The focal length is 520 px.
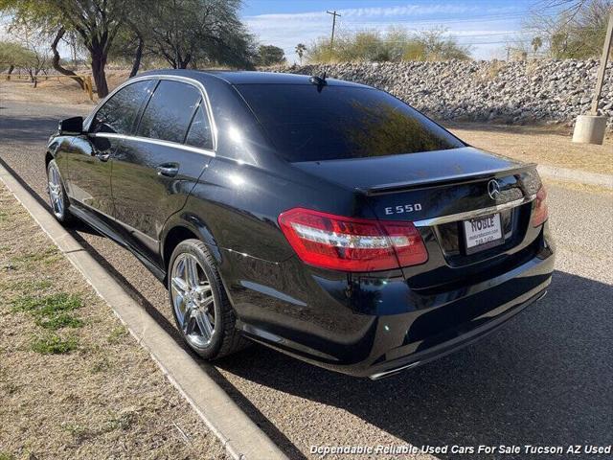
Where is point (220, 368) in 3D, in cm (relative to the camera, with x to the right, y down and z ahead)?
(-51, 83, 309)

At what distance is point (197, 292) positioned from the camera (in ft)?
10.2

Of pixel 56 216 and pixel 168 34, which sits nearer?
pixel 56 216

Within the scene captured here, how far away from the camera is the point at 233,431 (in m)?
2.36

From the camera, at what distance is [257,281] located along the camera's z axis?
258cm

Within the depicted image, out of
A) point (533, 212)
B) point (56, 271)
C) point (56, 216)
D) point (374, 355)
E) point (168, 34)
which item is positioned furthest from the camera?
point (168, 34)

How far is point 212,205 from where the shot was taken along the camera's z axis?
2.85 m

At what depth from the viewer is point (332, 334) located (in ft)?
7.60

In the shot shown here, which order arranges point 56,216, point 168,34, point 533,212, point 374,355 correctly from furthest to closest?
point 168,34 > point 56,216 > point 533,212 > point 374,355

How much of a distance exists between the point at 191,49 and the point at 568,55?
77.6 ft

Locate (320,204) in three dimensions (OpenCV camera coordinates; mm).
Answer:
(63, -114, 2326)

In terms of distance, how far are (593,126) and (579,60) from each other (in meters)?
10.0

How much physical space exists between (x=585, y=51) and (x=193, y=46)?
79.7ft

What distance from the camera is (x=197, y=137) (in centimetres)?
320

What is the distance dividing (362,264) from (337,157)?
81cm

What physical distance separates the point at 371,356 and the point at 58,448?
145 centimetres

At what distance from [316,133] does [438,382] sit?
5.24 feet

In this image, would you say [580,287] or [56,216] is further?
[56,216]

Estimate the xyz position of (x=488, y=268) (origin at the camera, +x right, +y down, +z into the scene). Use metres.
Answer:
(0.92, 0.20, 2.61)

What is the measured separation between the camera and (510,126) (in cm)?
2028

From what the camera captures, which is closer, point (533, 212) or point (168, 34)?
point (533, 212)

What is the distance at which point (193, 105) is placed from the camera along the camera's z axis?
337cm

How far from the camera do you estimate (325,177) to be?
8.00 ft
